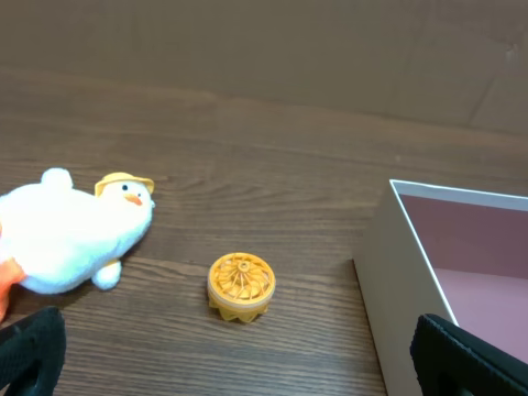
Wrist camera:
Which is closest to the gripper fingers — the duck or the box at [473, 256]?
duck
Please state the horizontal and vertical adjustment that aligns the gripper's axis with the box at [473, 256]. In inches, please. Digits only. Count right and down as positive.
[8.3, 4.6]
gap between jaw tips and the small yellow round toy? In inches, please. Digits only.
7.2
